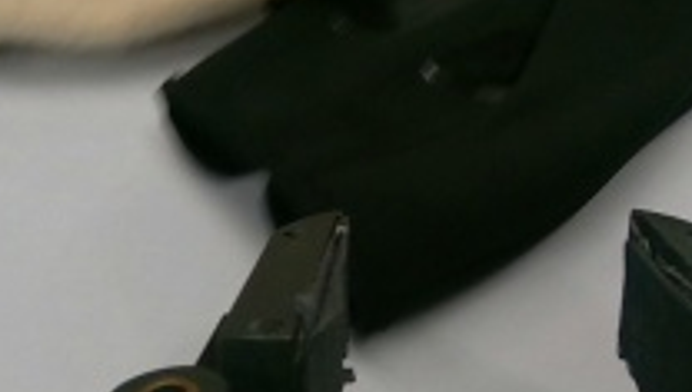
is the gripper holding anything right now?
no, its jaws are open and don't seem to be gripping anything.
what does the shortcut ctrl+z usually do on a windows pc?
undoes the last action
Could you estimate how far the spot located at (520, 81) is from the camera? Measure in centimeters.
16.5 centimeters
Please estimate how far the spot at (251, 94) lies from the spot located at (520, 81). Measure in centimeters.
6.3 centimeters
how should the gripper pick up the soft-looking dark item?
pinch a raised edge gently
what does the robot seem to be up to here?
probably reaching for an item
